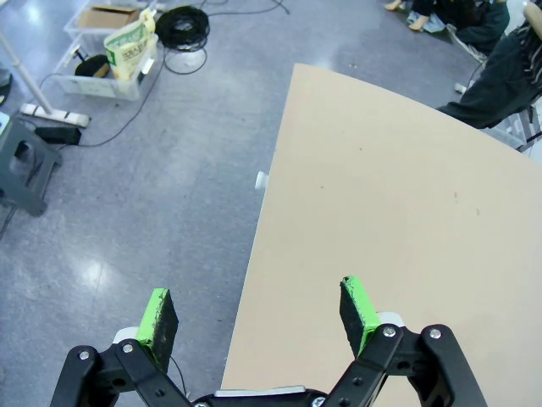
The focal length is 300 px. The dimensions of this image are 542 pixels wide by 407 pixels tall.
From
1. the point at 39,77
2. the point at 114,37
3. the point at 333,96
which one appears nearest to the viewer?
the point at 333,96

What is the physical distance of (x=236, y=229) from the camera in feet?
4.583

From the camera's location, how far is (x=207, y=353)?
1214 mm

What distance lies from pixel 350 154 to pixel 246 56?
1.559 meters

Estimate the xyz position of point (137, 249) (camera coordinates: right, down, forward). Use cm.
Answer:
(-64.5, 14.2, 131.2)

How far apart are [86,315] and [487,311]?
1.503m

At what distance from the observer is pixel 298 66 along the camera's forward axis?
1.624 feet

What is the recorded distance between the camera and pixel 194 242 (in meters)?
1.354

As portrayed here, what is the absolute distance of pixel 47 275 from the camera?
122.1 cm

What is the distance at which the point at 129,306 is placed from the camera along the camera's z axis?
1.237m

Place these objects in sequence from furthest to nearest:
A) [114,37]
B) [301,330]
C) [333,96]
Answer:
[114,37] → [333,96] → [301,330]

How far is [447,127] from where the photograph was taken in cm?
51.5

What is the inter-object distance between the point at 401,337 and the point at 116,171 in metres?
1.598

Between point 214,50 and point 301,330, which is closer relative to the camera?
point 301,330

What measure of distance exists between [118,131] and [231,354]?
1523 mm

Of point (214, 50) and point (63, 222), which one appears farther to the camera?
point (214, 50)

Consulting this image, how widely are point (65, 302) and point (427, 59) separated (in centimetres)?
281.7

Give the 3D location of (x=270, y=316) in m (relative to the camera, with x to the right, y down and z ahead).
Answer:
(-0.008, 0.124, 0.374)

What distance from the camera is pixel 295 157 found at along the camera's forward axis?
44.5 cm

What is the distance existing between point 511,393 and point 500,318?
0.160 m

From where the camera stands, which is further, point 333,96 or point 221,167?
point 221,167

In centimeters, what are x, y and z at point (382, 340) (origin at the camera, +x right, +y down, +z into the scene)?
(3.3, 3.8, 8.8)

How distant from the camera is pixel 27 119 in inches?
58.89
